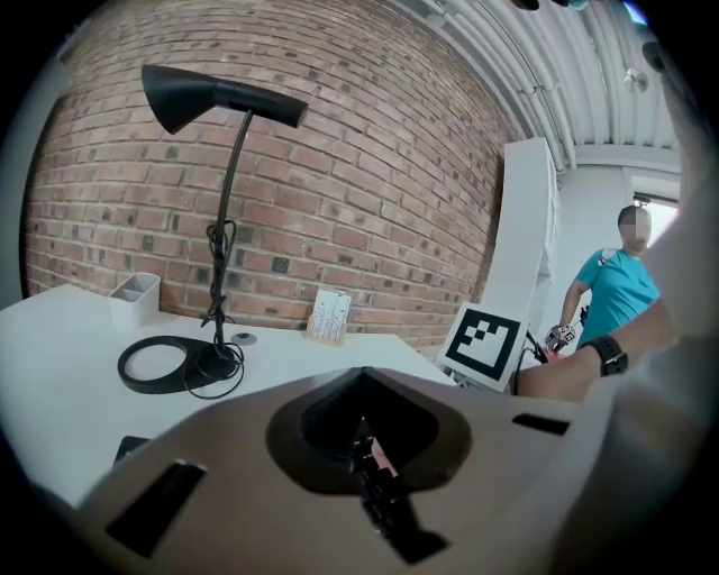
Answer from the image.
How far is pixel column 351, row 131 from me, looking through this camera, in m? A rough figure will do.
About 0.39 metres.
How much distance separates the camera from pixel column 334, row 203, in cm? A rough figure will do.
About 44 centimetres.
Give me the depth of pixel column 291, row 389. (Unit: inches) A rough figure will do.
About 3 inches.
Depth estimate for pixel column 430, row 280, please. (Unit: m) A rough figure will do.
About 0.67 metres.
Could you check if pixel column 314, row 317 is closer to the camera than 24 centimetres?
No.
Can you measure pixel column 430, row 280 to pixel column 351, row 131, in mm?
About 603 millimetres.
